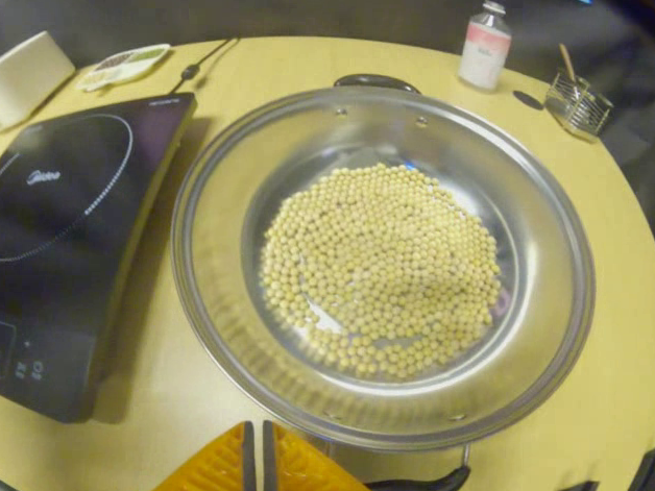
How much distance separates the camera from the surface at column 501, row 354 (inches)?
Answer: About 8.0 inches from the camera.
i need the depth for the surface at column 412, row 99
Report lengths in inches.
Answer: The camera is 10.4 inches from the surface at column 412, row 99.
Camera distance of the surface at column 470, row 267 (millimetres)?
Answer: 264 millimetres.
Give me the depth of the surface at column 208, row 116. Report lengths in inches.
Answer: 14.3 inches, roughly.
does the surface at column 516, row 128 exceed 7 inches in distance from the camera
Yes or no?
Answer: Yes.
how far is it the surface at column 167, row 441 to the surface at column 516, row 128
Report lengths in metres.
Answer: Close to 0.556 metres.
